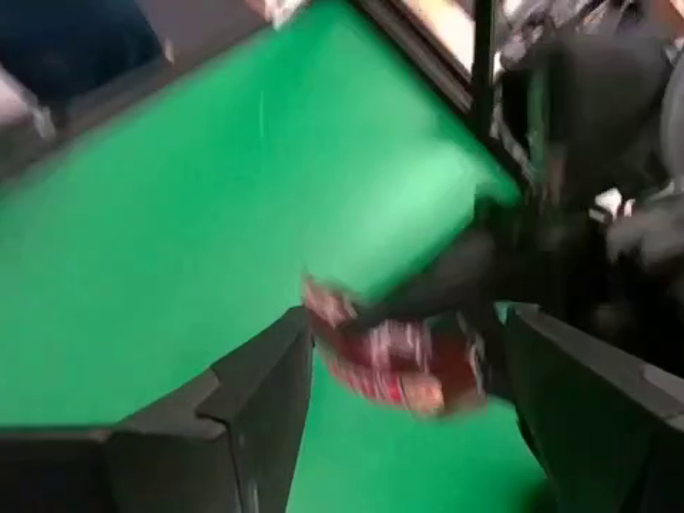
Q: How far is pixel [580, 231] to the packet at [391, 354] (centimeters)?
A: 8.0 centimeters
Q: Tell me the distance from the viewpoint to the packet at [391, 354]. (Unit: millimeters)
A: 175 millimeters
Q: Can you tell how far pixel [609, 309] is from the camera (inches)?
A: 6.4 inches
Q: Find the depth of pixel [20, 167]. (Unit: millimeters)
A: 293 millimeters
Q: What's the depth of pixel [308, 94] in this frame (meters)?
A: 0.446 meters
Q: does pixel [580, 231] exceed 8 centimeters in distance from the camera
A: yep
